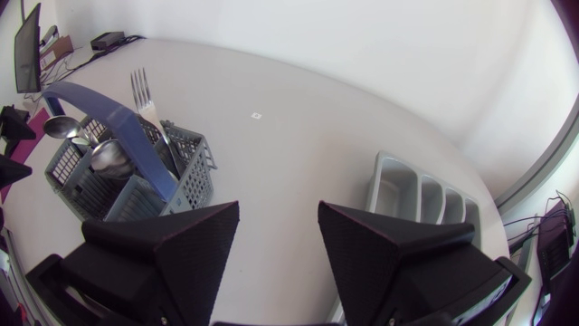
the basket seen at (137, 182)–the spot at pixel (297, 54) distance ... 552mm
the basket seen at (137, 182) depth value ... 172mm
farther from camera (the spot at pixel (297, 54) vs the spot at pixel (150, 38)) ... The spot at pixel (150, 38)
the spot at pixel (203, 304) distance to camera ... 65mm
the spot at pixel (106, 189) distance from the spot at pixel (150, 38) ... 814mm
